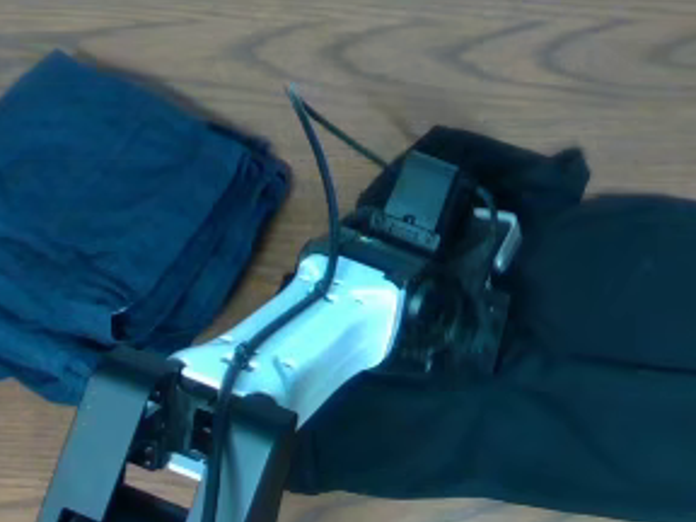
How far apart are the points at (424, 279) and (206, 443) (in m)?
0.218
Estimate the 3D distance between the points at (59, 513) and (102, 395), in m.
0.057
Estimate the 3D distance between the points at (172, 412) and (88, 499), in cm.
5.5
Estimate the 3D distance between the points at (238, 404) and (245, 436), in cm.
1.9
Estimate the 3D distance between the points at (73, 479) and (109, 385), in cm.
4.5
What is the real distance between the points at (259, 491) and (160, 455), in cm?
7.4
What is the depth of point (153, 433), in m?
0.525
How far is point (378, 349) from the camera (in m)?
0.655
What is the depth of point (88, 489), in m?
0.490
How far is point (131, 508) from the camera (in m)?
0.505
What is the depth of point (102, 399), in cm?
49.0
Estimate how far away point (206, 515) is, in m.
0.482
